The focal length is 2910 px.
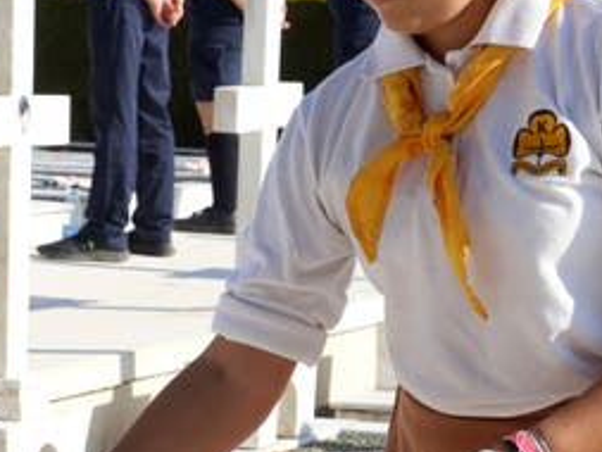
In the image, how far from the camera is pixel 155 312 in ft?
30.6

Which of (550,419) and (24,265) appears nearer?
(550,419)

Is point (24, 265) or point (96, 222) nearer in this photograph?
point (24, 265)

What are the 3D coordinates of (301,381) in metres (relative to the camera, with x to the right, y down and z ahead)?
(0.00, 0.46, 8.53)

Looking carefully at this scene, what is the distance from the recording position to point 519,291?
2.95 meters

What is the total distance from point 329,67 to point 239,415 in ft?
52.0

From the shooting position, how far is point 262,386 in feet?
10.3

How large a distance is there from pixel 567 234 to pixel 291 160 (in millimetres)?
370

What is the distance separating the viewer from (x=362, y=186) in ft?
9.95

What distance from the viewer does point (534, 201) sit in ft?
9.62

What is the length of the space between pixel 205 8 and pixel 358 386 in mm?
2827

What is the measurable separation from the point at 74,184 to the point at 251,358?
35.9 feet

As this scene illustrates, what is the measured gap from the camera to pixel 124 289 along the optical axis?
10.1 metres

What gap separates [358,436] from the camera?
8.65m

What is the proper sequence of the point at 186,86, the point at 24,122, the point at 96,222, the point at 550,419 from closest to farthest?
the point at 550,419 < the point at 24,122 < the point at 96,222 < the point at 186,86

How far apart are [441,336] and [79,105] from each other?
1585 centimetres

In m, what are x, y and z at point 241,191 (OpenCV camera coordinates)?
(-0.17, -0.10, 8.16)

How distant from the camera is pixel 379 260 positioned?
10.1 ft

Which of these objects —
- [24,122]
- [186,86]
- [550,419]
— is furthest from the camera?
[186,86]

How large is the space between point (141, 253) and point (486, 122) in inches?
326

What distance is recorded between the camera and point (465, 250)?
295 cm

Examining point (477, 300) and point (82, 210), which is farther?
point (82, 210)

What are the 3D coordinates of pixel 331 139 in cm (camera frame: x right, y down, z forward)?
(3, -9, 313)
